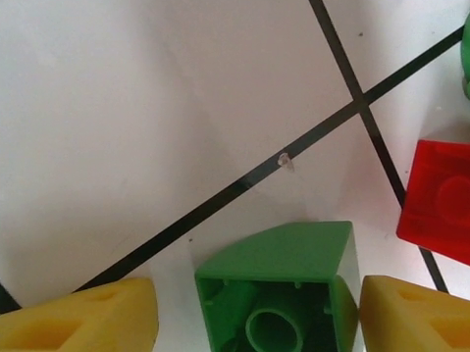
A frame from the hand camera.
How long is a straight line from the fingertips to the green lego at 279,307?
0.5 in
